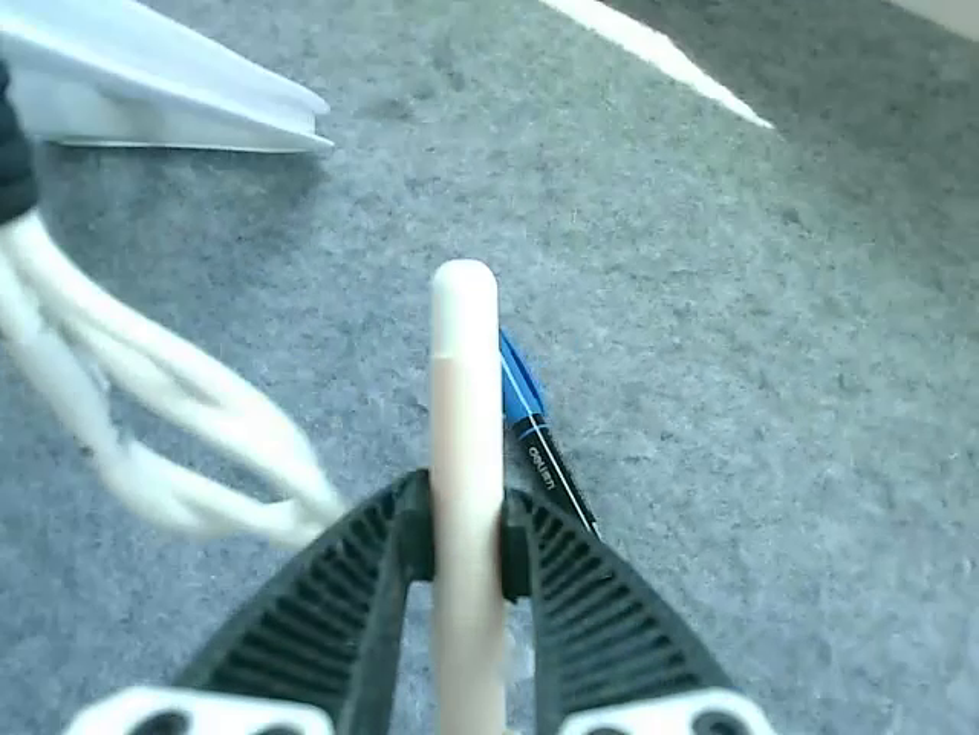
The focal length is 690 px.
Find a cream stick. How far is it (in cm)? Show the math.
Position in the image: (462, 369)
Endpoints: (433, 497), (502, 496)
Apparent size = sqrt((502 - 433)**2 + (497 - 496)**2) = 69 px
Real size ~ 1.2 cm
Distance from the camera = focal length * real size / apparent size = 690 * 1.2 / 69 = 12.0 cm
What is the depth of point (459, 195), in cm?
28.1
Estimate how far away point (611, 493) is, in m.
0.23
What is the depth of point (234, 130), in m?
0.29
